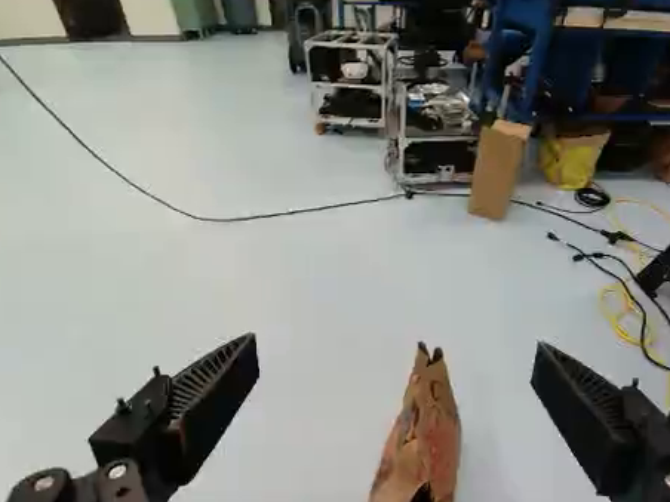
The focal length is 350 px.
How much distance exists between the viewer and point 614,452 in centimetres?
9.9

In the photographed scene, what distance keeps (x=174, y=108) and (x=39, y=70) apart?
2.38 metres

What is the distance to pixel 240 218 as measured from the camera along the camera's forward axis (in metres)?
1.86

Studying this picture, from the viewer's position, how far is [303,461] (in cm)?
92.7

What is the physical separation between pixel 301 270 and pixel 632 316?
4.350ft

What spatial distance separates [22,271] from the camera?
162.4 centimetres

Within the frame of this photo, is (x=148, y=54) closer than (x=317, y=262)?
No

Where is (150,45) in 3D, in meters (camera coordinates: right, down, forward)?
(-2.517, -2.854, 5.471)

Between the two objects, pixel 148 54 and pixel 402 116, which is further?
pixel 148 54

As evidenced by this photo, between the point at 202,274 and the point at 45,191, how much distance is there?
1252 millimetres

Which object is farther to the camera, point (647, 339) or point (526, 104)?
point (526, 104)

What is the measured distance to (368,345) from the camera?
1194 millimetres

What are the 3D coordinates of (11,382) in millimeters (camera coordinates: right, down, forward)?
(-978, 405, 1200)

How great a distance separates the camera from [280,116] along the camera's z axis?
9.901ft

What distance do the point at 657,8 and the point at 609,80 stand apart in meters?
0.60

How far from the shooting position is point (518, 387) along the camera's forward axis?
1.01 meters

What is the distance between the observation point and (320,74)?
7.749ft

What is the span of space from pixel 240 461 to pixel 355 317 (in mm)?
564

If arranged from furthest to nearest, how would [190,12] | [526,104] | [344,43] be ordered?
[190,12] > [344,43] > [526,104]

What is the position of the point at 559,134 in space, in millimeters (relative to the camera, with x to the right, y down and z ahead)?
(1342, -708, 1959)

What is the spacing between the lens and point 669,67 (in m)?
1.86

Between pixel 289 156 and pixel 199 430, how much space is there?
2380mm

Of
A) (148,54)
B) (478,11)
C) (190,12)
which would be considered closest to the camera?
(478,11)
